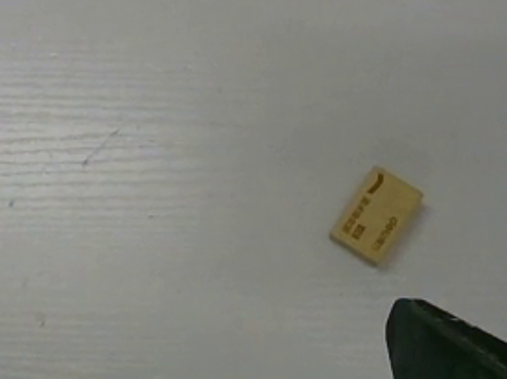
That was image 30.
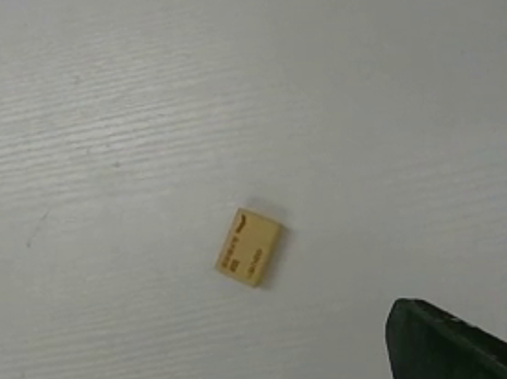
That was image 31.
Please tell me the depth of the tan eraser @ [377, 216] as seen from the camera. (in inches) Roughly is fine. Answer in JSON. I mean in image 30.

{"answer_in": 11}

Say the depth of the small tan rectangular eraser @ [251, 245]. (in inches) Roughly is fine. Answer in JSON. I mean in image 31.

{"answer_in": 13}

